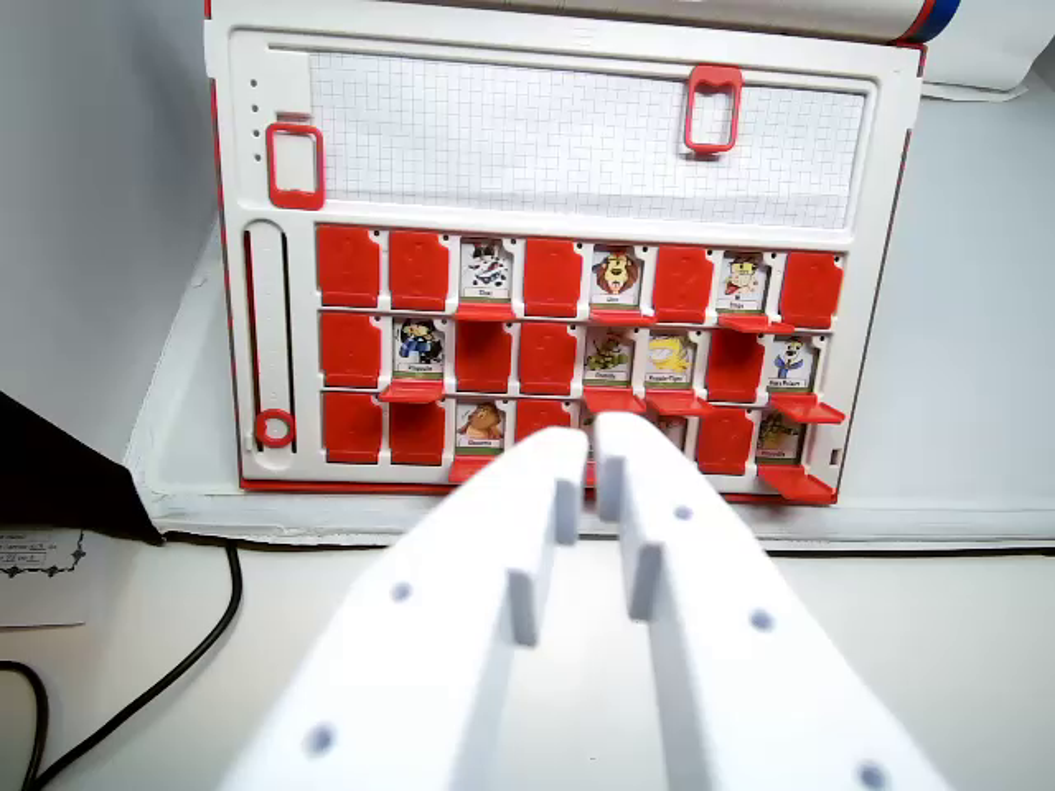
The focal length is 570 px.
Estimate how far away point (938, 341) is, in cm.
39.2
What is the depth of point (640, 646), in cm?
28.6
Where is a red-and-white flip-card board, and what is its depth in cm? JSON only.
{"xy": [553, 116], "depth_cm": 25.5}
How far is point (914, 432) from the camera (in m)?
0.352
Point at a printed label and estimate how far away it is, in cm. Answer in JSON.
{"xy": [42, 552], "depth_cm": 28.2}
